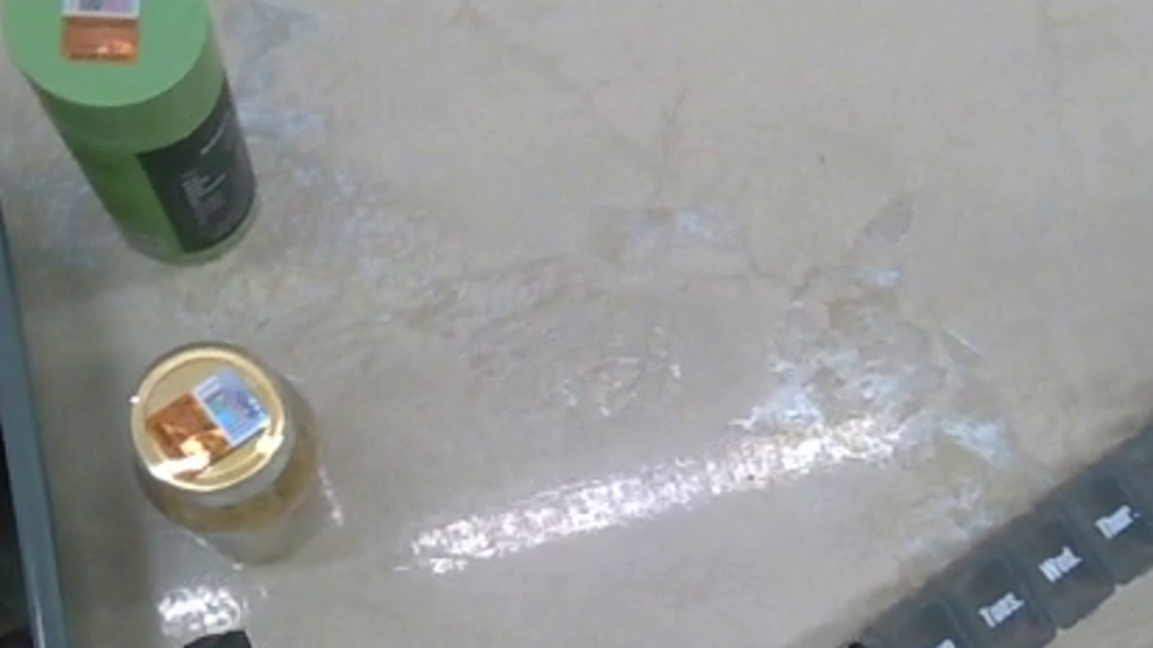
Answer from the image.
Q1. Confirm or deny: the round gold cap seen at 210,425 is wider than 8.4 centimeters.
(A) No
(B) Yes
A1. (A)

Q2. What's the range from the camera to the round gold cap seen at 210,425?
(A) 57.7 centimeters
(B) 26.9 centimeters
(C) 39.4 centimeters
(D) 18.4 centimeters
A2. (B)

